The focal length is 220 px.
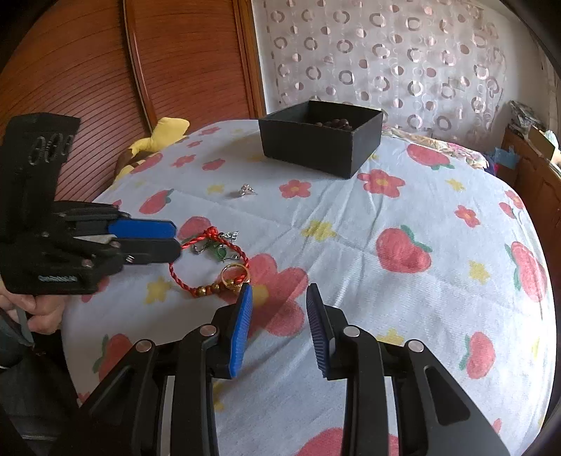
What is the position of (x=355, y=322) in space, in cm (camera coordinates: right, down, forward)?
(4.6, 5.2, 11.7)

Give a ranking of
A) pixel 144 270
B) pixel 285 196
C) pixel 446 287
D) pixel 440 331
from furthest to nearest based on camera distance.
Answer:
pixel 285 196, pixel 144 270, pixel 446 287, pixel 440 331

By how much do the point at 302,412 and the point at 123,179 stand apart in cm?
44.7

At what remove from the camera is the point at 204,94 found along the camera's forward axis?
0.884 meters

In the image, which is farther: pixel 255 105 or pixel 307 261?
pixel 255 105

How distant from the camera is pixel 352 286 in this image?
5.33 inches

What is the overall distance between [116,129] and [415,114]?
2142mm

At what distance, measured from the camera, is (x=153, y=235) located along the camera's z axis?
158 millimetres

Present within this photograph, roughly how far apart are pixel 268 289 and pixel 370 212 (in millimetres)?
115

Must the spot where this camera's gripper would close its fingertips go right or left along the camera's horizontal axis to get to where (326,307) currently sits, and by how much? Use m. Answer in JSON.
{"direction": "right", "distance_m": 0.021}

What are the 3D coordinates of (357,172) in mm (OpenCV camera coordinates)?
(91, -75, 234)

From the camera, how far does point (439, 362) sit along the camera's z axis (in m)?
0.053

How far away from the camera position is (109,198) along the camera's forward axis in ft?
0.933

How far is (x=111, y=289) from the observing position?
0.151 meters

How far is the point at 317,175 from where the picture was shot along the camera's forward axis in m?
0.235

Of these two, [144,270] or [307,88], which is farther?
[307,88]

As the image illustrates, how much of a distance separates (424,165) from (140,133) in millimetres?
988

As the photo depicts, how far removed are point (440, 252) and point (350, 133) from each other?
136 mm

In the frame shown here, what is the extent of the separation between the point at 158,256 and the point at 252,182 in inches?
5.49

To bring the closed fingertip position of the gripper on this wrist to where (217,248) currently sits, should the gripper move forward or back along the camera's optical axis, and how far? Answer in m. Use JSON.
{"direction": "forward", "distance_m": 0.043}

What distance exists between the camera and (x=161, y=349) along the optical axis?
6.7 cm

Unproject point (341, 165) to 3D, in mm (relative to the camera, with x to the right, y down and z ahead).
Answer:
(66, -77, 217)

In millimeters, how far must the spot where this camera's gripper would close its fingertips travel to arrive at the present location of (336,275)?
42

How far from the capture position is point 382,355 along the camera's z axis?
0.219 ft

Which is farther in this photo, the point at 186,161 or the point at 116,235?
the point at 186,161

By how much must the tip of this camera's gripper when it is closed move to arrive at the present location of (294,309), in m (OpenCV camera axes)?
(0.008, 0.009, 0.000)

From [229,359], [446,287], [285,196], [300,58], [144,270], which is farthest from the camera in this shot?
[300,58]
